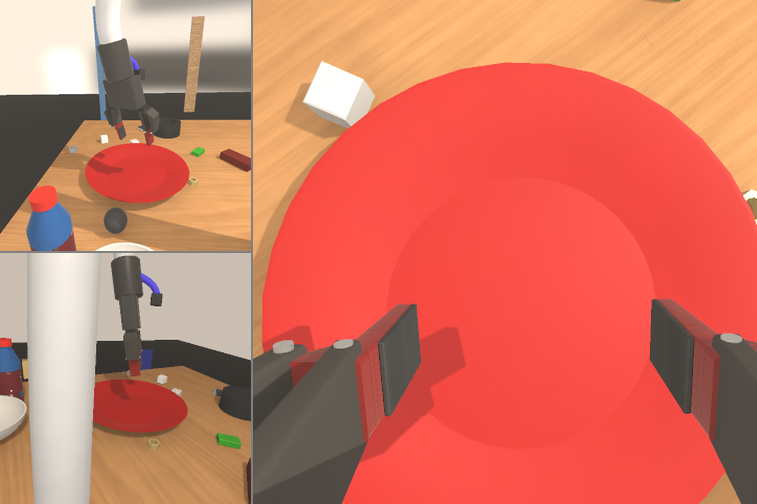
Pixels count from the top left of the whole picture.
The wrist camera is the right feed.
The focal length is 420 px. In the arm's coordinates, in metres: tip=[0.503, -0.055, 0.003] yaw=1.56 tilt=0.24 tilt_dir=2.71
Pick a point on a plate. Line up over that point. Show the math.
Plate: pixel (522, 284)
Going straight down, the gripper lands at: (516, 304)
Offset right in the image ≈ 0.004 m
Offset up in the image ≈ 0.010 m
Image right, in the arm's axes = (cos(yaw), sin(yaw)) = (cos(1.56), sin(1.56)) = (0.011, 1.000)
Image up, in the arm's axes = (-sin(yaw), cos(yaw)) = (-1.000, 0.011)
Move = offset right × image right + offset up × image up = 0.004 × (0.011, 1.000) + 0.010 × (-1.000, 0.011) = (-0.010, 0.004) m
Target = tip + move = (0.503, -0.055) + (-0.010, 0.004) = (0.493, -0.051) m
Distance to move = √((-0.010)² + 0.004²) = 0.011 m
Lined up before the move (within 0.02 m)? 0.011 < 0.02, so yes
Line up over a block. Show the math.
Block: pixel (338, 95)
Going straight down, the gripper lands at: (516, 304)
Offset right in the image ≈ -0.089 m
Offset up in the image ≈ 0.109 m
Image right, in the arm's axes = (cos(yaw), sin(yaw)) = (cos(1.56), sin(1.56)) = (0.011, 1.000)
Image up, in the arm's axes = (-sin(yaw), cos(yaw)) = (-1.000, 0.011)
Move = offset right × image right + offset up × image up = -0.089 × (0.011, 1.000) + 0.109 × (-1.000, 0.011) = (-0.110, -0.088) m
Target = tip + move = (0.503, -0.055) + (-0.110, -0.088) = (0.393, -0.143) m
Distance to move = √((-0.110)² + (-0.088)²) = 0.141 m
Lined up before the move (within 0.02 m)? 0.141 ≥ 0.02, so no
